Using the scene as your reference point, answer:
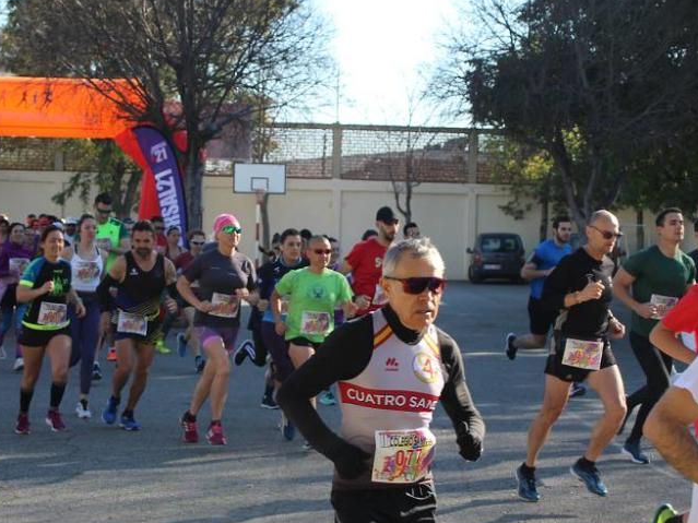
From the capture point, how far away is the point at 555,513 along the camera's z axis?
26.1 feet

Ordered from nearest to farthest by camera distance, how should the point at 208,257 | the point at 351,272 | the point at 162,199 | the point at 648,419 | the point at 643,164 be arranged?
1. the point at 648,419
2. the point at 208,257
3. the point at 351,272
4. the point at 162,199
5. the point at 643,164

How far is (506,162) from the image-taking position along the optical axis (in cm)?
4710

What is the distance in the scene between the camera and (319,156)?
4692 centimetres

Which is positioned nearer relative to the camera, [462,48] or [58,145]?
[462,48]

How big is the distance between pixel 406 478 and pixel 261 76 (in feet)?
77.7

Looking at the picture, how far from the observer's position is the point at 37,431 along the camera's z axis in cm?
1094

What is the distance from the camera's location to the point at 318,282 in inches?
420

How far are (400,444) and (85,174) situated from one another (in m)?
41.9

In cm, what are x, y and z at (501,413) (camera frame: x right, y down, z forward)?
(152, 151, 1240)

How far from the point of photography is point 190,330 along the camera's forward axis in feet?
48.8

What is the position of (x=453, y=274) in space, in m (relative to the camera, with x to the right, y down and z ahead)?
(3.90, 0.49, 46.59)

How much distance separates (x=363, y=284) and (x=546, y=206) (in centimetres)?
3395

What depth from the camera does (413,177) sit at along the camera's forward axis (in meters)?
47.1

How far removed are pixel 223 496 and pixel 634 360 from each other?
10.8 m

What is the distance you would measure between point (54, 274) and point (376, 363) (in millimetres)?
6791

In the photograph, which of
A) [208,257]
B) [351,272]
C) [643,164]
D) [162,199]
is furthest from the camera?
[643,164]

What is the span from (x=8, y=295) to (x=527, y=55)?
13315mm

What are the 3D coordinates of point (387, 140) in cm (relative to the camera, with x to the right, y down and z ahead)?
(146, -462, 4778)

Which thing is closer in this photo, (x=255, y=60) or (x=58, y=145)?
(x=255, y=60)

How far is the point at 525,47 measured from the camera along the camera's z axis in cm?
2651

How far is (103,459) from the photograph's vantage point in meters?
9.71

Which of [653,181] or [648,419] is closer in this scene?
[648,419]
